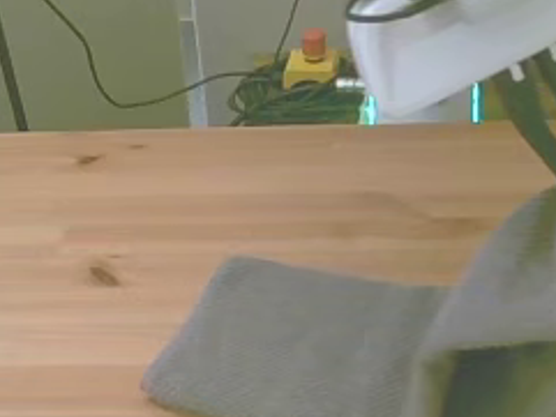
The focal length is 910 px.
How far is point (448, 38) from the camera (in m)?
0.542
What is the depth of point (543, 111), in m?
0.565
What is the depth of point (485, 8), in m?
0.541
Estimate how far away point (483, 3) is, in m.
0.540
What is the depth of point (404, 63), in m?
0.543
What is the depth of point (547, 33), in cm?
54.8
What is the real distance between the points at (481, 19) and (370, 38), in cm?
6.8
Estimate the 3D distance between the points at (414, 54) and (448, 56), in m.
0.021
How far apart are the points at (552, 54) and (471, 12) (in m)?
0.060
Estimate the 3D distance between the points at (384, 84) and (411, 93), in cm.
1.8
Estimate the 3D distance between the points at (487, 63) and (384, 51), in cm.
6.4
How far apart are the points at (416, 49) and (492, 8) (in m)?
0.051
